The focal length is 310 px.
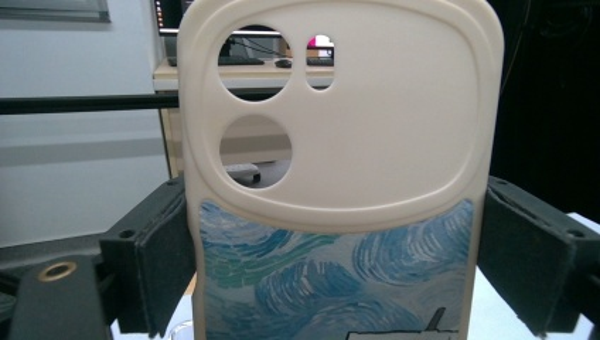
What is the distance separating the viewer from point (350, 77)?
68 millimetres

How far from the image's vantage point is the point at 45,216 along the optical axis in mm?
1238

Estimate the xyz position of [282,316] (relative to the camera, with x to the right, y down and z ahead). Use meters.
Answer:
(-0.005, 0.038, 0.079)

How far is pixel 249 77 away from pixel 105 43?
522 mm

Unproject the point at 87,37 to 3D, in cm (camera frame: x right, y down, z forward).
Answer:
(-73.7, -45.6, 104.9)

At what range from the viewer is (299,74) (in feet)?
0.228

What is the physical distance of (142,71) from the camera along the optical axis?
1144 millimetres

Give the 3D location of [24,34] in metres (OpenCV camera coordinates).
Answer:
(-0.902, -0.441, 0.998)

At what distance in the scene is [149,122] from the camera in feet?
4.036

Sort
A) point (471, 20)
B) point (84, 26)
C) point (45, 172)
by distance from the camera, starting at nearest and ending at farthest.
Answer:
point (471, 20) → point (84, 26) → point (45, 172)

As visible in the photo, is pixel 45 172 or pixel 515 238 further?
pixel 45 172

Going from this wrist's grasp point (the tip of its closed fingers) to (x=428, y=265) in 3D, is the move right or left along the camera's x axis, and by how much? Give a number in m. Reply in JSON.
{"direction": "right", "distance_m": 0.022}

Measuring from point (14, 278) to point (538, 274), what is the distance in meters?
1.434

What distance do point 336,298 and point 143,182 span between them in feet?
4.615

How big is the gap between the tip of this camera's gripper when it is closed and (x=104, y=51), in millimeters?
1273

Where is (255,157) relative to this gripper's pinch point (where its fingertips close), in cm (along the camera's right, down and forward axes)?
(-22.8, -6.5, 136.9)

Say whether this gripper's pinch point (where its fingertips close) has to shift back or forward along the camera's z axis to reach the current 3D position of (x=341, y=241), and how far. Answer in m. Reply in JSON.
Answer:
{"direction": "back", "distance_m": 0.038}

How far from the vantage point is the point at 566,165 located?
48.86 inches

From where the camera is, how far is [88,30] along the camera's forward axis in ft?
3.419

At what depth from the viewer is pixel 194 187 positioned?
75mm

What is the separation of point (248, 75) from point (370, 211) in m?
1.294

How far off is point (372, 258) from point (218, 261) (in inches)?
1.53

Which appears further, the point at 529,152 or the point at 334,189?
the point at 529,152

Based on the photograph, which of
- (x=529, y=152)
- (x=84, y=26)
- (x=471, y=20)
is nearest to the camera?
(x=471, y=20)

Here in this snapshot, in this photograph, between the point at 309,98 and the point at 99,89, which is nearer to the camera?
the point at 309,98

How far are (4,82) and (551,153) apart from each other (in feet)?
6.788

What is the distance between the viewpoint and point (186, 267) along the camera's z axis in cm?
7.9
